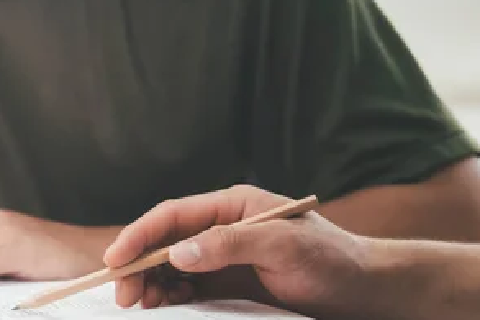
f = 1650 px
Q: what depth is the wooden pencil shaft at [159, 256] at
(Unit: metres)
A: 0.794 metres
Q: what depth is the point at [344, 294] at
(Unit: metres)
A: 0.812 metres
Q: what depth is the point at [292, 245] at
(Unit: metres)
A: 0.797 metres
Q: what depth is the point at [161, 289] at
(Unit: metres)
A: 0.856 metres
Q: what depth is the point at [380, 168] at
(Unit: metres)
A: 1.095 metres
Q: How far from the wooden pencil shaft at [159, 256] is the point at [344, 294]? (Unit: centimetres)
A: 9.7 centimetres
